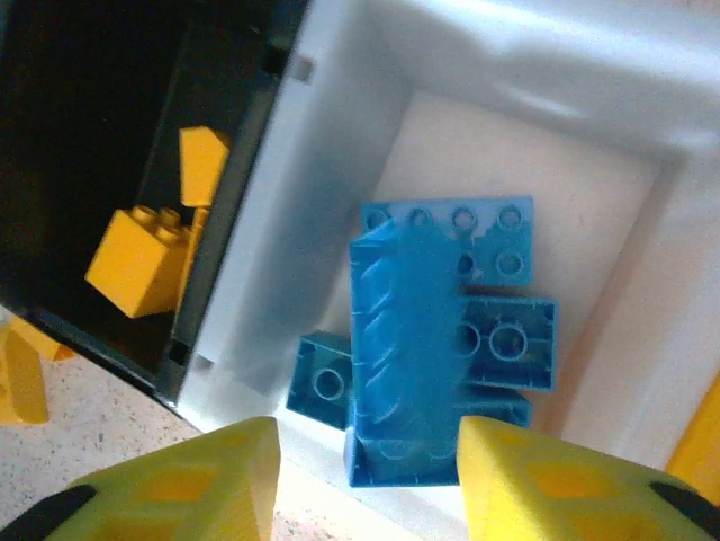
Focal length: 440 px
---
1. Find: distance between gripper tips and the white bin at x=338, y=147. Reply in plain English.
Approximately 90 mm.
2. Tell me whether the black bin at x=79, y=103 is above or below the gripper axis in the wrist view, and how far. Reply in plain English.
The black bin at x=79, y=103 is 55 mm up.
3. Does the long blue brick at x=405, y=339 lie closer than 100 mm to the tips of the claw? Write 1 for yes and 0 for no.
1
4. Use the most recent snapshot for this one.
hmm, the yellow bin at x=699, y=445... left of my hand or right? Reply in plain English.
I'm going with right.
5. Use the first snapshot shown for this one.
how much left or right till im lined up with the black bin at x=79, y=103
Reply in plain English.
About 124 mm to the left.
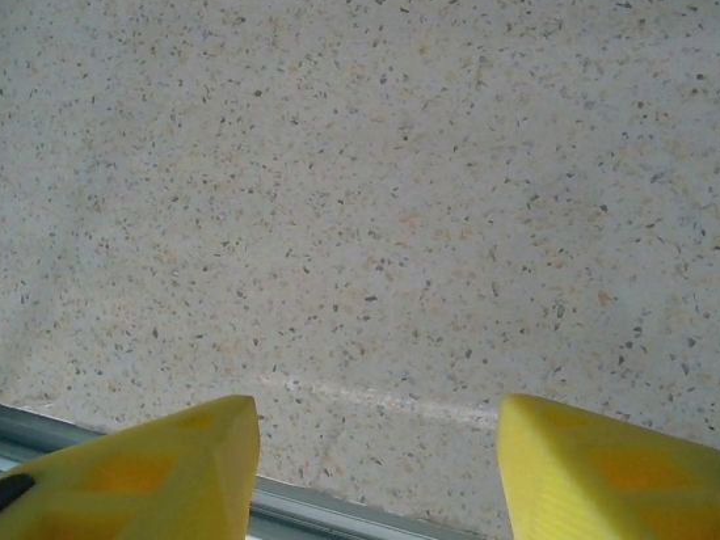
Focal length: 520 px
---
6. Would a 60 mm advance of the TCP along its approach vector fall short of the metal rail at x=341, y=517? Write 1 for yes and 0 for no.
1
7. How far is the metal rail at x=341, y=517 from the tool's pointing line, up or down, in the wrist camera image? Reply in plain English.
159 mm down in the tool frame.
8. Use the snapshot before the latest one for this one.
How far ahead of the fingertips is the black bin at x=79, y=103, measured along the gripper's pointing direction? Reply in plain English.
About 134 mm.
